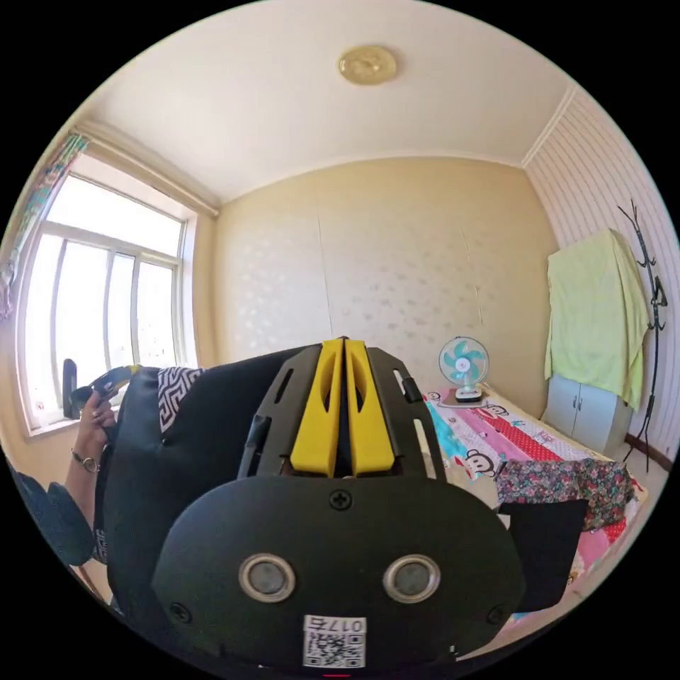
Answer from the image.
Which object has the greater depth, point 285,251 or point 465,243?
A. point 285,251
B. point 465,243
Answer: A
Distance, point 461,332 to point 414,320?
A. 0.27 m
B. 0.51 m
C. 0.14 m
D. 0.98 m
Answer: B
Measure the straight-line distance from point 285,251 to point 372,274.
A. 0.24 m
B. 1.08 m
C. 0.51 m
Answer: B
